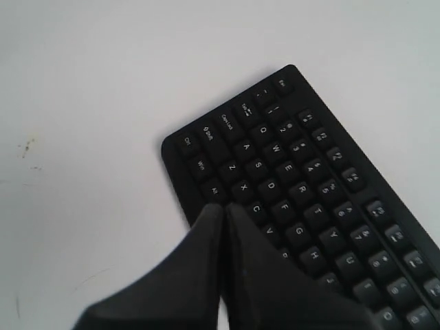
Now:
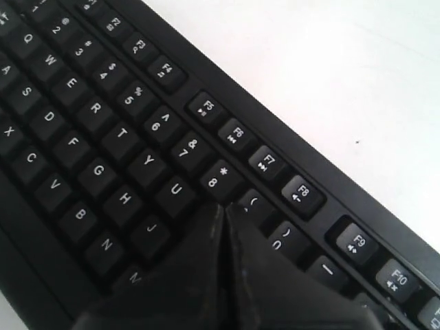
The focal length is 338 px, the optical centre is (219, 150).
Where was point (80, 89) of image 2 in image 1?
[294, 174]
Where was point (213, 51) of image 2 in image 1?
[379, 166]
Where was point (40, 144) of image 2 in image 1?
[262, 202]
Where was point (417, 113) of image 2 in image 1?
out of view
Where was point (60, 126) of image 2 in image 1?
[278, 195]
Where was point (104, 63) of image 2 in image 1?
[312, 161]
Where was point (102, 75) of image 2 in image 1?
[309, 169]
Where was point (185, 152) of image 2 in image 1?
[360, 237]
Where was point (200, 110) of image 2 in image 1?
[374, 211]
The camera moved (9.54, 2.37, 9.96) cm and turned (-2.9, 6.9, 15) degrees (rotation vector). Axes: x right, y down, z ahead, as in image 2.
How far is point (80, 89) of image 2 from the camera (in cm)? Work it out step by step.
In image 1: (294, 174)
Lens distortion: small
Corrected for the turn = (294, 174) rotated by (2.9, -6.9, -15) degrees = (254, 142)
Shift in x = 254 − 80 = 174 px
Pixels from centre = 254 − 219 = 35 px
Depth = (focal length × move right − pixels from centre × move ahead) / shift = (338 × 9.54 − 35 × 9.96) / 174 = (3224.52 − 348.6) / 174 = 2875.92 / 174 = 16.5 cm
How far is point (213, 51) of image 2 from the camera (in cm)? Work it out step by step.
In image 1: (379, 166)
Lens distortion: small
Corrected for the turn = (379, 166) rotated by (2.9, -6.9, -15) degrees = (329, 114)
Shift in x = 329 − 213 = 116 px
Pixels from centre = 329 − 219 = 110 px
Depth = (focal length × move right − pixels from centre × move ahead) / shift = (338 × 9.54 − 110 × 9.96) / 116 = (3224.52 − 1095.6) / 116 = 2128.92 / 116 = 18.4 cm
